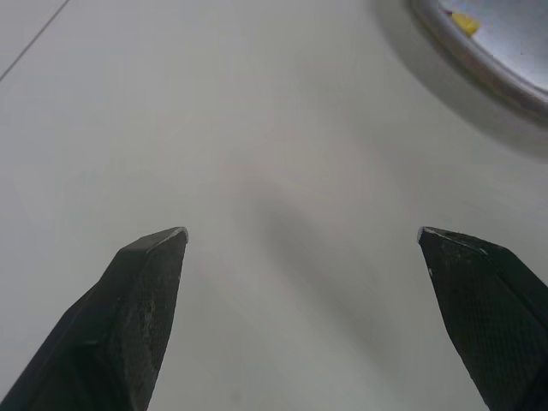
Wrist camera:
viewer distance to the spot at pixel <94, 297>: 6.1 centimeters
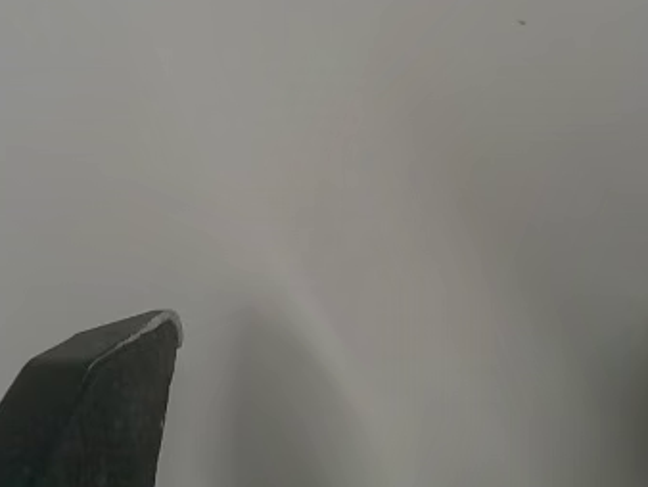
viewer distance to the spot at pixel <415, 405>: 11.4 centimeters
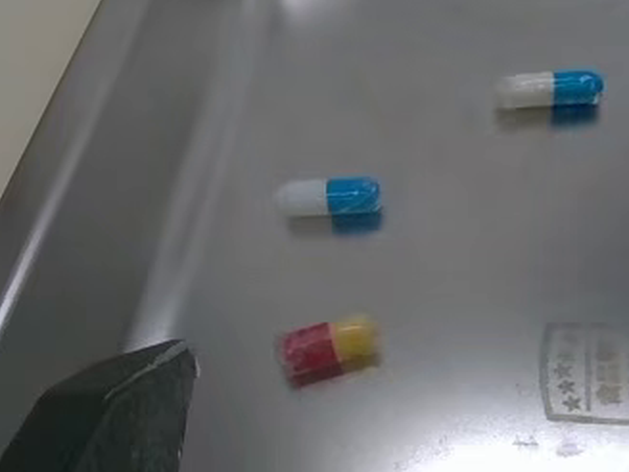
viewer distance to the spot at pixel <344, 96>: 18.4 centimeters
